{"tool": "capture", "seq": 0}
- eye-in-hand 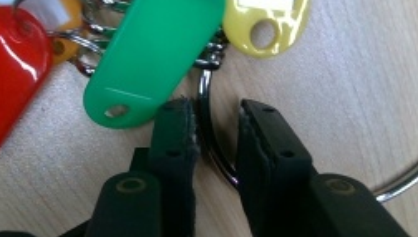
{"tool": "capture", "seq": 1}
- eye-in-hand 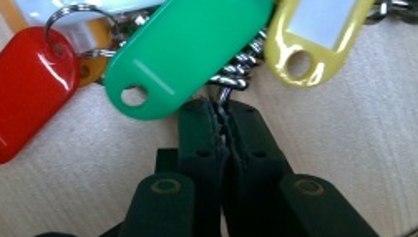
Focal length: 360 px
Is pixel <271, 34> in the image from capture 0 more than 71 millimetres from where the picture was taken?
Yes
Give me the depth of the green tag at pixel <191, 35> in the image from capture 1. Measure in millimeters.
Around 90 millimetres
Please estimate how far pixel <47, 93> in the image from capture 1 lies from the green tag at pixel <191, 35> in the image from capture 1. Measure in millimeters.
Around 42 millimetres
